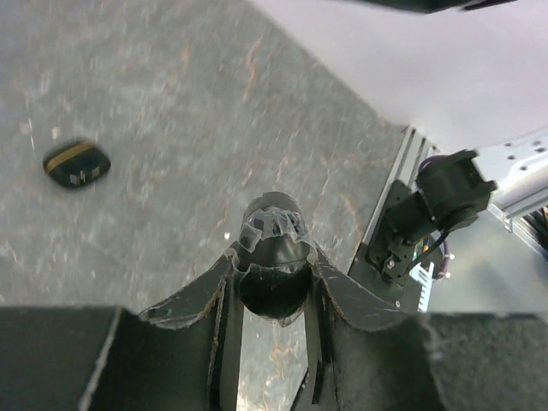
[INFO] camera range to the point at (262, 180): 442 mm.
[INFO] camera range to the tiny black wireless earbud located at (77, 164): 307 mm.
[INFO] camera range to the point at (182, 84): 458 mm.
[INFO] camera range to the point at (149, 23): 488 mm.
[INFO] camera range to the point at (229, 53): 546 mm.
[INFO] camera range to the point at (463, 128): 682 mm.
